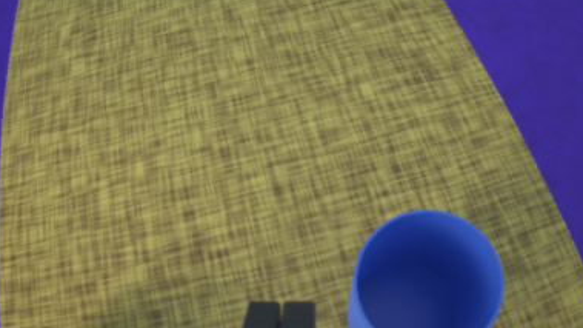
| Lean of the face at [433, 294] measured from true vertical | 90° |
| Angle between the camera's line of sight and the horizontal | 63° |
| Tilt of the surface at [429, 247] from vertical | 1° |
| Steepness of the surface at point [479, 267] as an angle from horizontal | 89° |
